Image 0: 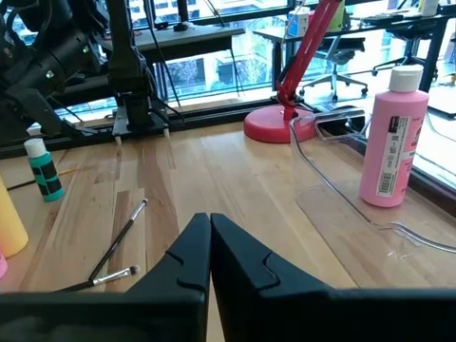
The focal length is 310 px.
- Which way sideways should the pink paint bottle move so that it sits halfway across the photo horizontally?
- left
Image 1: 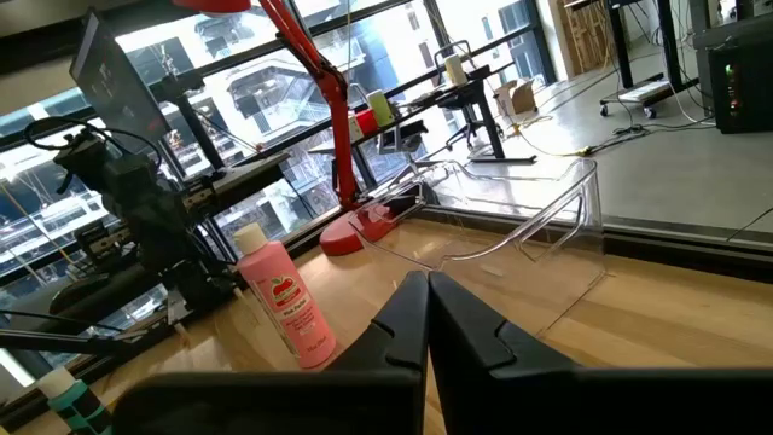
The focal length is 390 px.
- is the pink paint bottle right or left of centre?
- left
